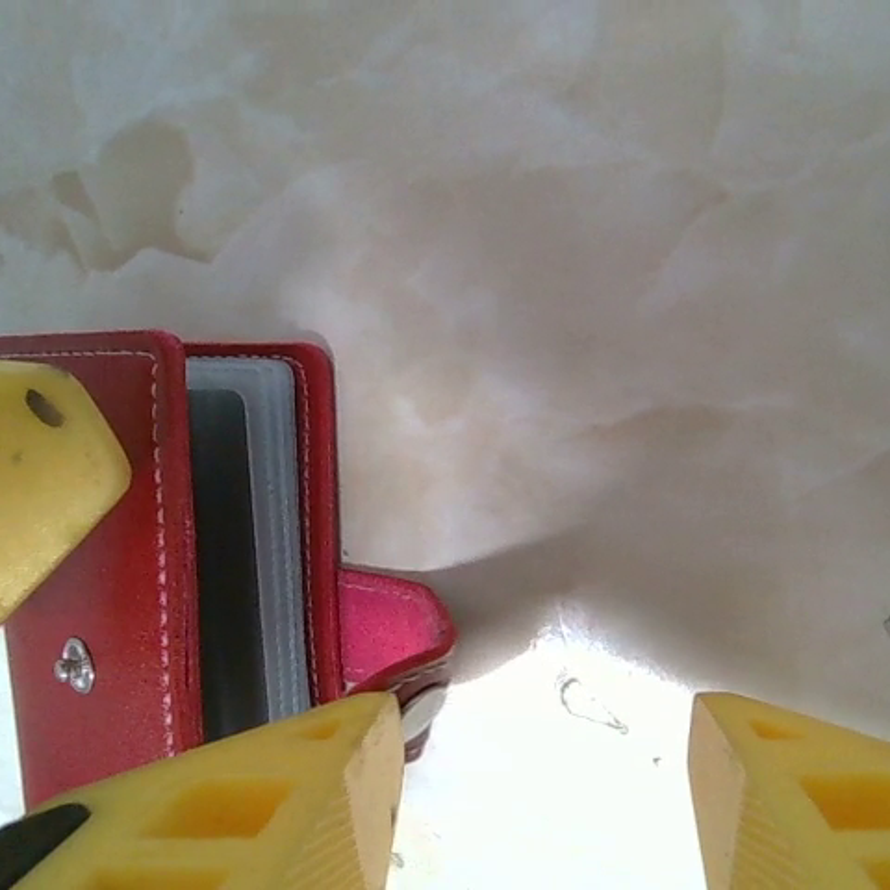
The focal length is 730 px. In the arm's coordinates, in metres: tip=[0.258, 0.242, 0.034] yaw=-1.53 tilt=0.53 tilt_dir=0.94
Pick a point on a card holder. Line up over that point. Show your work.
Card holder: at (127, 557)
Spot straight below the gripper: (610, 657)
Offset right in the image ≈ -0.058 m
Offset up in the image ≈ 0.019 m
Image right, in the arm's axes = (cos(yaw), sin(yaw)) = (cos(-1.53), sin(-1.53)) = (0.041, -0.999)
Image up, in the arm's axes = (-sin(yaw), cos(yaw)) = (0.999, 0.041)
Move = offset right × image right + offset up × image up = -0.058 × (0.041, -0.999) + 0.019 × (0.999, 0.041) = (0.017, 0.059) m
Target = tip + move = (0.258, 0.242) + (0.017, 0.059) = (0.275, 0.301) m
Distance to move = √(0.017² + 0.059²) = 0.061 m
Lined up to begin with (within 0.02 m)? 0.061 ≥ 0.02, so no
